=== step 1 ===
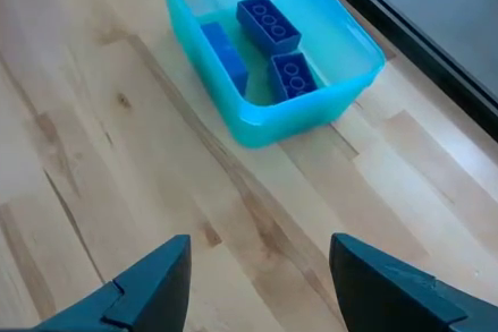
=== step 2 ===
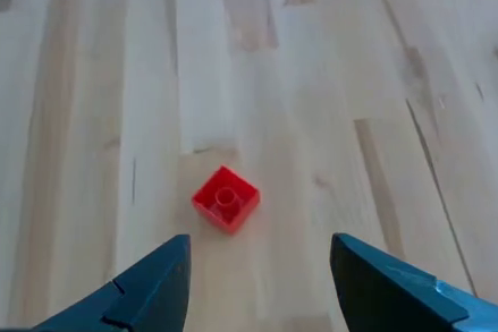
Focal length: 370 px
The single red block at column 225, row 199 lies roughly 5.3 inches from the fingertips.
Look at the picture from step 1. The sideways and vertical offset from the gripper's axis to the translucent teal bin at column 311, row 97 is 1.7 inches to the right and 1.0 inches up.
